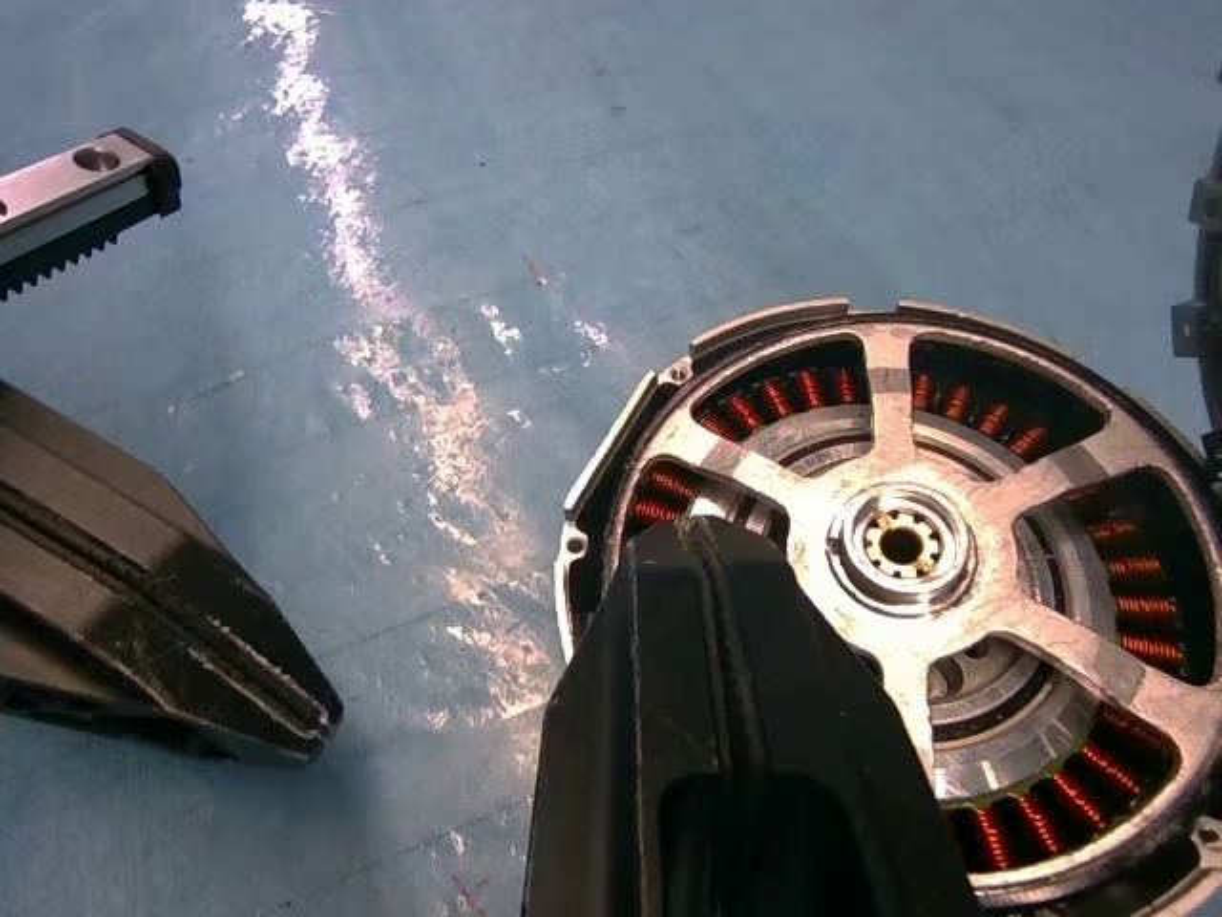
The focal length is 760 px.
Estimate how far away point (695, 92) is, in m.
0.22
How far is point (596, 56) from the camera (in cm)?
22.9
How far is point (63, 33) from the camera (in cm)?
24.1
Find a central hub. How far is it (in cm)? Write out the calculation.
Position in the image: (902, 549)
Edge pixels: (829, 551), (972, 551)
Size in pixels = 972 - 829 = 143 px
True size ≈ 2.0 cm
Distance from the camera = focal length × true size / size in pixels = 760 × 2.0 / 143 = 10.6 cm
